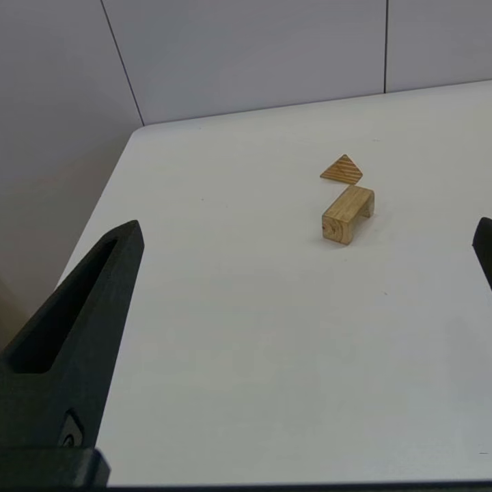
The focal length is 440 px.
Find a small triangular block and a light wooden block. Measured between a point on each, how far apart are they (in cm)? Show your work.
Small triangular block: pixel (341, 171), depth ≈ 54.6 cm
Light wooden block: pixel (350, 207), depth ≈ 43.8 cm
Offset across the image ≈ 5.5 cm
Depth offset = 54.6 − 43.8 = 10.8 cm
Total distance = √(offset across the image² + depth offset²) = √(5.5² + 10.8²) = 12.1 cm
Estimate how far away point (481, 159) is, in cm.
53.5
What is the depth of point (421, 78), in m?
0.706
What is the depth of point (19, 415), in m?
0.066
